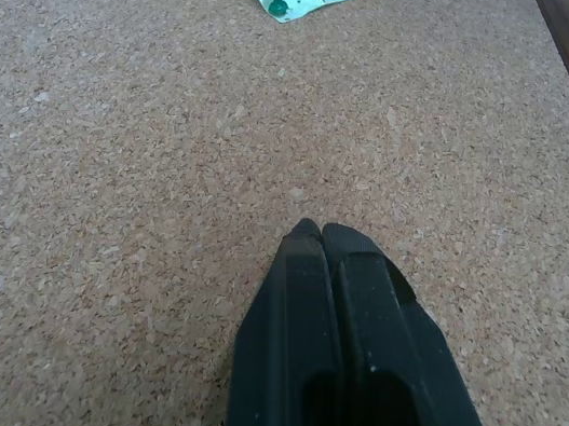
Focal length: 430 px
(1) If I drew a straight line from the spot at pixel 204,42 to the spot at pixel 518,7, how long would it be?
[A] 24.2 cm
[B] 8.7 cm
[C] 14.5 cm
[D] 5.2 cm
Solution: [C] 14.5 cm
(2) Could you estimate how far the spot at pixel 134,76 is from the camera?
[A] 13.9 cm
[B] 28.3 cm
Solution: [A] 13.9 cm
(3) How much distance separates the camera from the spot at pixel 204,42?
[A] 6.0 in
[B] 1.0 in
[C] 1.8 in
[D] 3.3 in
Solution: [A] 6.0 in
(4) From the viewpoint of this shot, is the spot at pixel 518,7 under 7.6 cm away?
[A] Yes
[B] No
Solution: [B] No
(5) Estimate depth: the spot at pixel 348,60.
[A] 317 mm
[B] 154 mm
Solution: [B] 154 mm
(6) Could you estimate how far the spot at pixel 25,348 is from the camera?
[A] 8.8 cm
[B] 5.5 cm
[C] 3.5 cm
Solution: [A] 8.8 cm
